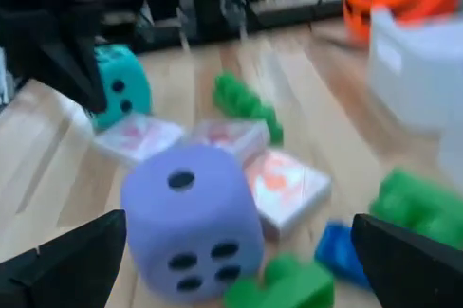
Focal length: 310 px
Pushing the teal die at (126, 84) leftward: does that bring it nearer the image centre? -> No.
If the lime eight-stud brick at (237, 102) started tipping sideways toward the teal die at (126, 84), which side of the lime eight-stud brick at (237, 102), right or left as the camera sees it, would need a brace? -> Left.
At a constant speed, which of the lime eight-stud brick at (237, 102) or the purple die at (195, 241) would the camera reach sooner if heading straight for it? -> The purple die.
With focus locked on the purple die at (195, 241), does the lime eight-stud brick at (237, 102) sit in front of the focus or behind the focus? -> Behind the focus.
